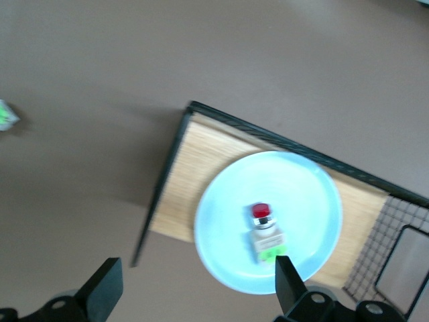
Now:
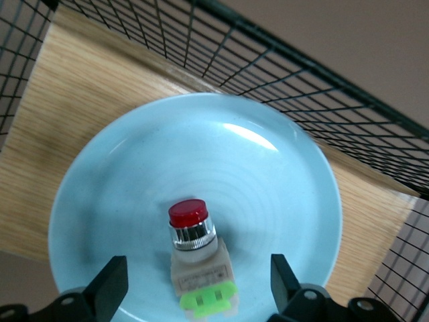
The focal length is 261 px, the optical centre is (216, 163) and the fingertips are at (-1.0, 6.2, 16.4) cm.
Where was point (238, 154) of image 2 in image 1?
[287, 179]
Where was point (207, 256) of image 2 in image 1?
[272, 231]
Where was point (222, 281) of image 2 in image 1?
[280, 244]
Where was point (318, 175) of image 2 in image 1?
[328, 189]
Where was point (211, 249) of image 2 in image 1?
[274, 228]
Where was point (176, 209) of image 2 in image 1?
[255, 208]
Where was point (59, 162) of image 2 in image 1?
[192, 188]
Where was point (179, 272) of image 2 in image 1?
[258, 240]
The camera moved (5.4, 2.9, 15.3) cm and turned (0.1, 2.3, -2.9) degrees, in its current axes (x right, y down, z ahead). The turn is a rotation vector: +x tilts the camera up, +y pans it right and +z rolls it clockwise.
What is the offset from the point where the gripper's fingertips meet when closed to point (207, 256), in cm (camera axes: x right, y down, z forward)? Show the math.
Match in image 1: (272, 231)
Lens distortion: small
Corrected for the turn = (272, 231) rotated by (-0.1, -2.3, 2.9) degrees = (258, 233)
Shift in x = 258 - 207 = 51 px
Pixels from centre = 258 - 216 = 42 px
Depth = (focal length * move right - pixels from centre * move ahead) / shift = (261 * 5.4 - 42 * 15.3) / 51 = (1409.4 - 642.6) / 51 = 766.8 / 51 = 15.0 cm
Right of the camera = (x - centre x) * depth / focal length = (207 - 216) * 15.0 / 261 = -0.5 cm
Down from the camera = (y - centre y) * depth / focal length = (256 - 163) * 15.0 / 261 = 5.3 cm
Offset = (right, down, depth) - fingertips = (-0.5, 5.3, 15.0) - (-1.0, 6.2, 16.4) = (0.5, -0.9, -1.4) cm
Between the fingers? yes
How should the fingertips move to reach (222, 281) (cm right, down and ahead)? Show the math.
Match in image 1: (280, 244)
Lens distortion: small
Corrected for the turn = (280, 244) rotated by (-0.1, -2.3, 2.9) degrees = (265, 247)
Shift in x = 265 - 222 = 43 px
Pixels from centre = 265 - 216 = 49 px
Depth = (focal length * move right - pixels from centre * move ahead) / shift = (261 * 5.4 - 49 * 15.3) / 43 = (1409.4 - 749.7) / 43 = 659.7 / 43 = 15.3 cm
Right of the camera = (x - centre x) * depth / focal length = (222 - 216) * 15.3 / 261 = 0.4 cm
Down from the camera = (y - centre y) * depth / focal length = (281 - 163) * 15.3 / 261 = 6.9 cm
Offset = (right, down, depth) - fingertips = (0.4, 6.9, 15.3) - (-1.0, 6.2, 16.4) = (1.4, 0.7, -1.1) cm
Between the fingers? yes
